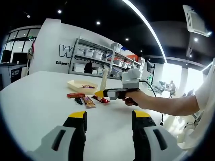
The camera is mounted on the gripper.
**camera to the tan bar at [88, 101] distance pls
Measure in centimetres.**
25.3 cm

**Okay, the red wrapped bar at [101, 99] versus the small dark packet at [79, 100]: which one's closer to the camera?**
the small dark packet

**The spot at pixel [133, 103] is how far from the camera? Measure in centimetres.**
27.2 cm

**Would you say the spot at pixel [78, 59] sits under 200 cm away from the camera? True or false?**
false

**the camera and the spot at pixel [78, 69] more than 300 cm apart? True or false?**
false

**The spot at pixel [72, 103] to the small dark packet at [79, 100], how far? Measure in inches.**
1.2 in

